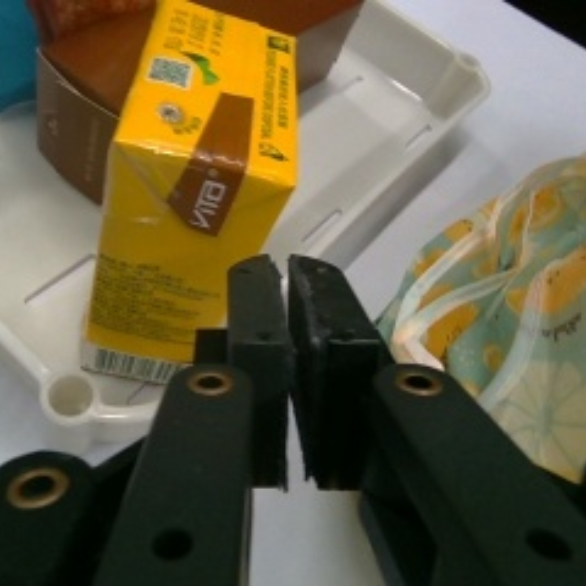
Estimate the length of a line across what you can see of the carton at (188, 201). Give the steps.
Physical size ≈ 3.7 cm
Endpoints: (108, 175), (268, 228)
Apparent size = √((268 − 108)² + (228 − 175)²) = 169 px
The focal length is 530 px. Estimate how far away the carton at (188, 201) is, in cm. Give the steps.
Depth = focal length × physical size ÷ apparent size = 530 × 3.7 ÷ 169 = 11.6 cm
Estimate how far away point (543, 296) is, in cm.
19.6
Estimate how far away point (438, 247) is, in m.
0.238
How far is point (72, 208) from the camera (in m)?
0.230
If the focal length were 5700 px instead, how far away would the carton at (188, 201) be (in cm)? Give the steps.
Depth = focal length × physical size ÷ apparent size = 5700 × 3.7 ÷ 169 = 124.8 cm
